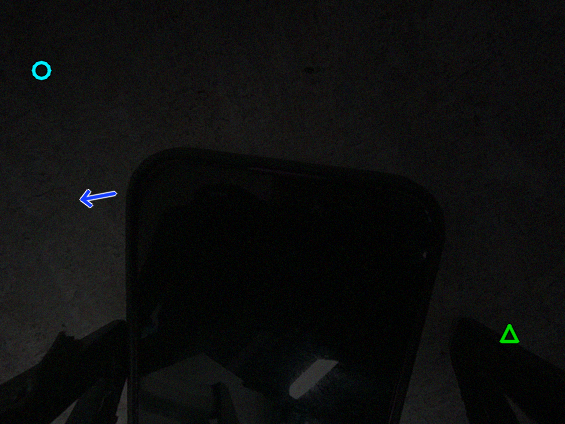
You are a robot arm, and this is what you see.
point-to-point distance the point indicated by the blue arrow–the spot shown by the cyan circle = 1.3 in.
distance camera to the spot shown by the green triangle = 3.7 in.
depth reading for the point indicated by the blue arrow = 3.6 in.
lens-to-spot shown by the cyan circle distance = 3.3 in.
